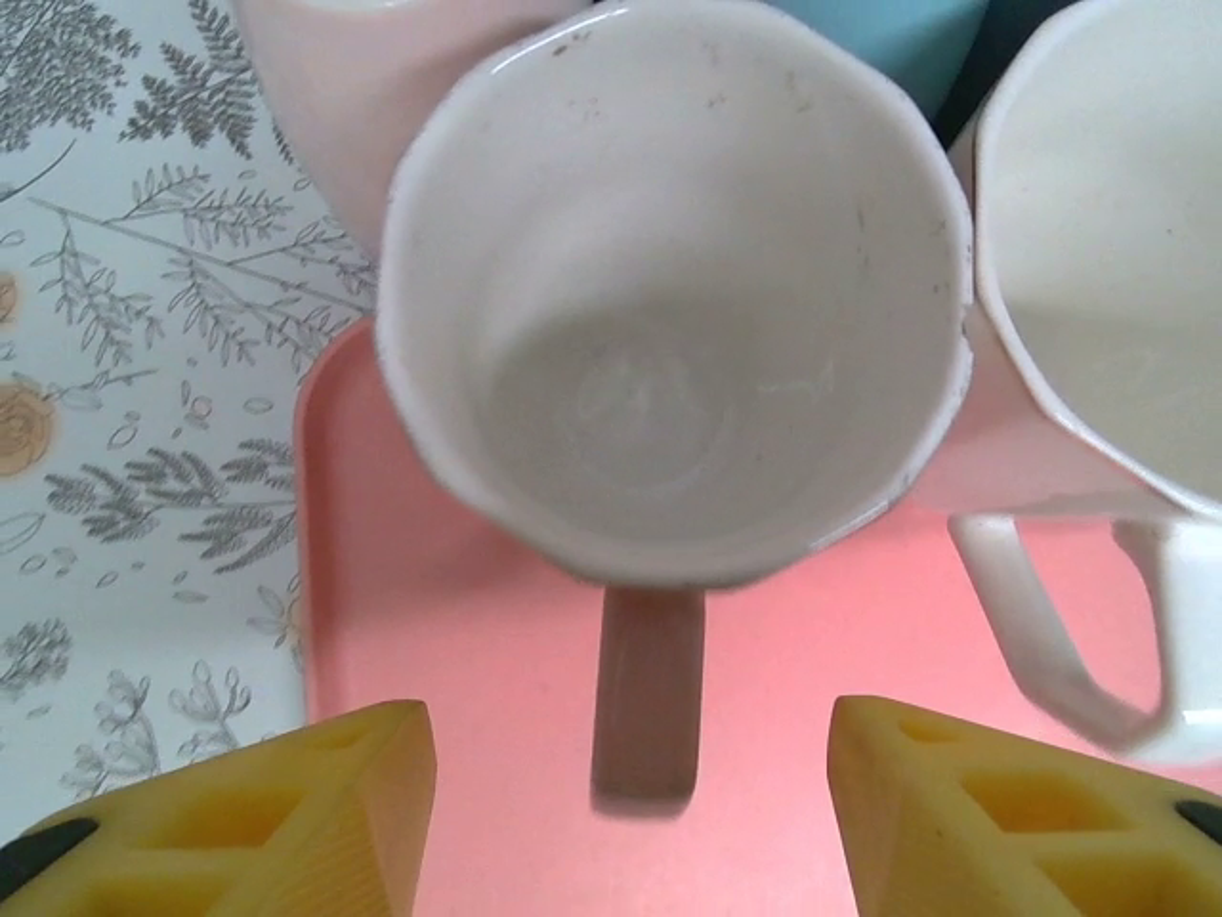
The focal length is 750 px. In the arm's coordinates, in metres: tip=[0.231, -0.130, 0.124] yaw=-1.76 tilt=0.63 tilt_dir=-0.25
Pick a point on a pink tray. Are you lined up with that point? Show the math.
Pink tray: pixel (478, 746)
Spot straight below the gripper: (628, 717)
Gap right in the picture: about -0.036 m
Gap up in the picture: about -0.022 m
Picture right, in the arm's axes = (cos(yaw), sin(yaw)) = (cos(-1.76), sin(-1.76)) = (-0.188, -0.982)
Picture up, in the arm's axes = (-sin(yaw), cos(yaw)) = (0.982, -0.188)
Move = gap right * picture right + gap up * picture up = -0.036 * (-0.188, -0.982) + (-0.022) * (0.982, -0.188) = (-0.015, 0.039) m
Goal = tip + move = (0.231, -0.130) + (-0.015, 0.039) = (0.216, -0.091) m
Length of the move = sqrt((-0.015)^2 + 0.039^2) = 0.042 m
Lined up (within 0.02 m)? 0.042 >= 0.02, so no
